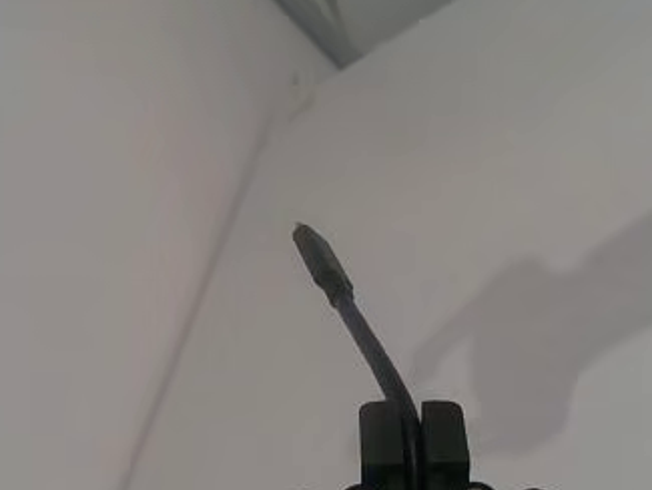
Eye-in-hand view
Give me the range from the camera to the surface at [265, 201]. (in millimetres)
approx. 735 mm
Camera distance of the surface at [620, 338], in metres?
approx. 0.336 m
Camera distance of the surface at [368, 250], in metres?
approx. 0.543 m
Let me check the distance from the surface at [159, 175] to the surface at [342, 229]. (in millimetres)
approx. 241 mm
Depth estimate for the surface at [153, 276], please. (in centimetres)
approx. 70.7 cm
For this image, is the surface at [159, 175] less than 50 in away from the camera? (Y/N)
Y
